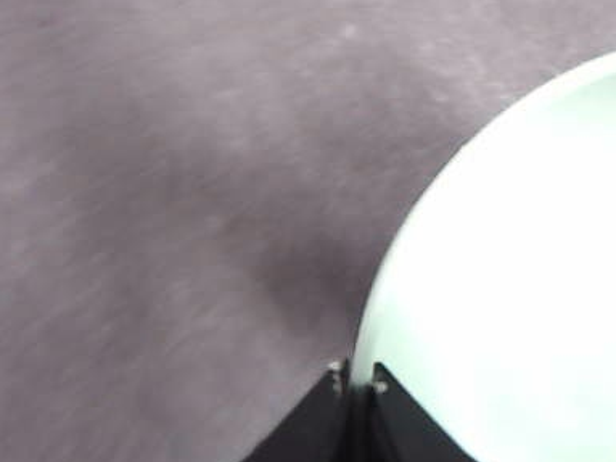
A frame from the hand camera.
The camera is 34cm above the work surface.
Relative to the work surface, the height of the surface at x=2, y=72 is 0cm.
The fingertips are 21cm off the work surface.
